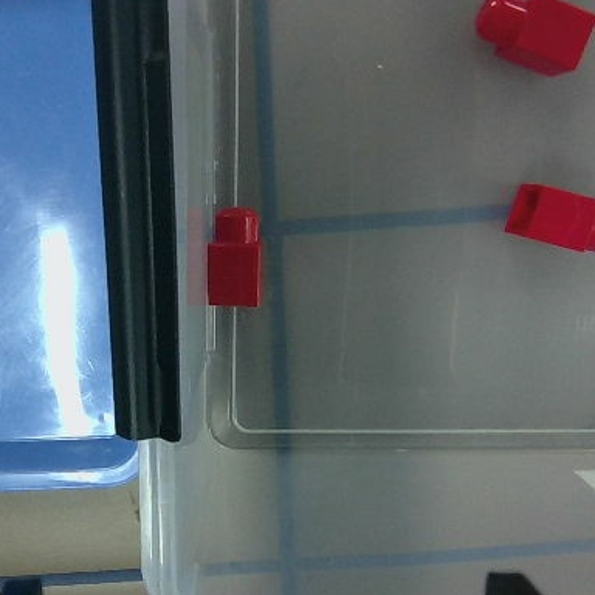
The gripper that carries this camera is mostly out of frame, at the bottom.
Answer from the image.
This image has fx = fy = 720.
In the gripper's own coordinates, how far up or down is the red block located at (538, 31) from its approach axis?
19.8cm up
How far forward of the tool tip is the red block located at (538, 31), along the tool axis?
approx. 25.6cm
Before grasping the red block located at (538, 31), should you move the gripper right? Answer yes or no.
yes
